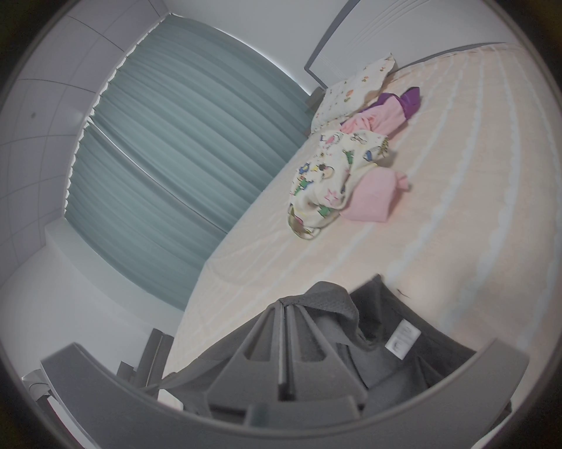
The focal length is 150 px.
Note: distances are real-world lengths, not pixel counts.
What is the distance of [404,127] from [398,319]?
392 millimetres

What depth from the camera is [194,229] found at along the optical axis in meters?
1.59

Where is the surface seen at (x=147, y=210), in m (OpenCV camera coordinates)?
(-1.515, -0.159, 1.379)

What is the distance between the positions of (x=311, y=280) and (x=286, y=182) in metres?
0.63

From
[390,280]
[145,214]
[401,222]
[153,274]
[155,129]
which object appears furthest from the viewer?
[153,274]

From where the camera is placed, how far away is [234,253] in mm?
754

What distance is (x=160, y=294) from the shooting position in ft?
5.94

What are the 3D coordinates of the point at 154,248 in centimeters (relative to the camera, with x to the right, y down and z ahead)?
(-158.3, 30.6, 156.0)

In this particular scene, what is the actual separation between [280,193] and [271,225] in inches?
9.76

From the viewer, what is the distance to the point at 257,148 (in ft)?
4.68

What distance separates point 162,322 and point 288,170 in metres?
2.59

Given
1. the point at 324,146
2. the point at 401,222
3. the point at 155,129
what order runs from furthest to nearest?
the point at 155,129, the point at 324,146, the point at 401,222

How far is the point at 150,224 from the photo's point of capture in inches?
56.82

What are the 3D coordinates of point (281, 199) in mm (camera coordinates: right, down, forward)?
(3, -112, 663)

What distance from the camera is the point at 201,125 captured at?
122.4cm

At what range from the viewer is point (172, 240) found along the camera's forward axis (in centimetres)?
158.2

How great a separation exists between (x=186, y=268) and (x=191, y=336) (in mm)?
1481

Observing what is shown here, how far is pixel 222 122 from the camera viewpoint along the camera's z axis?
1.26 m

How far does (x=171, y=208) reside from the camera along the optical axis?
1454 mm

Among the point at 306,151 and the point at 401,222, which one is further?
the point at 306,151

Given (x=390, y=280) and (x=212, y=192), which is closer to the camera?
(x=390, y=280)

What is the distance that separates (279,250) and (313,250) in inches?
4.88

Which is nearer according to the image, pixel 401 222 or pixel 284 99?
pixel 401 222
